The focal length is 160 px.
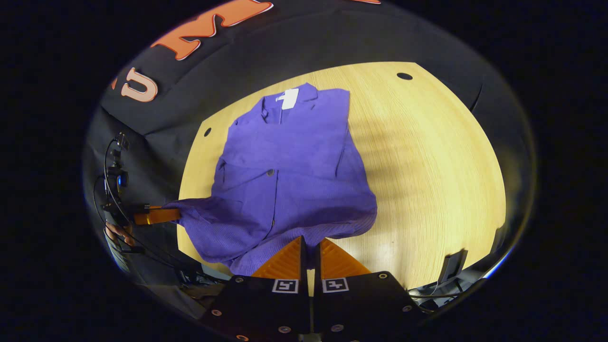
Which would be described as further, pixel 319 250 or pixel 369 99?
pixel 369 99

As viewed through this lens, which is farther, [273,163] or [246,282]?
[273,163]

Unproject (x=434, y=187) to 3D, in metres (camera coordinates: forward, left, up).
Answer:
(0.205, -0.235, -0.025)

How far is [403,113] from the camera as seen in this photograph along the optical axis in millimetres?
279

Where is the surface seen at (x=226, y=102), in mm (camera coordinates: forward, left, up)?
(570, 372, 389)

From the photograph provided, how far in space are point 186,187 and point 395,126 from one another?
29.70 inches

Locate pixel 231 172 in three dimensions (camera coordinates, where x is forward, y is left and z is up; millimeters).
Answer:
(368, 194, 11)

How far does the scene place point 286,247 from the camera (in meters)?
0.120

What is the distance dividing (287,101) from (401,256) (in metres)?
0.533

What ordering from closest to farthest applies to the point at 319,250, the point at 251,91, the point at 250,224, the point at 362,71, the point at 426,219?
the point at 319,250 < the point at 426,219 < the point at 250,224 < the point at 362,71 < the point at 251,91

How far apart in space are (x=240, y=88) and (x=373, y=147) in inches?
22.75

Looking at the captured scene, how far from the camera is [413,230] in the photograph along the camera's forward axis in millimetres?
196

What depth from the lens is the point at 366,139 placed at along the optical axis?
29.0 cm

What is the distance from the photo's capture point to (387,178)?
0.248 metres

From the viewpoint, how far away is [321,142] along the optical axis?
0.309 metres

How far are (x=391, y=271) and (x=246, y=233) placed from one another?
11.12 inches

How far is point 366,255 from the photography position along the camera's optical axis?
21.2 centimetres

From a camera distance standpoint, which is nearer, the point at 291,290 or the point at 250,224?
the point at 291,290

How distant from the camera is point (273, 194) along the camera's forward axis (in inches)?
11.98

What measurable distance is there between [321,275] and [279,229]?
21.2 centimetres

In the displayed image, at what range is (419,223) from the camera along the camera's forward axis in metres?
0.196

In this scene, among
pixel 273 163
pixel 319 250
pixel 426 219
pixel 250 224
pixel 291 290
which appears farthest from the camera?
pixel 273 163

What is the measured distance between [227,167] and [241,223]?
183 mm
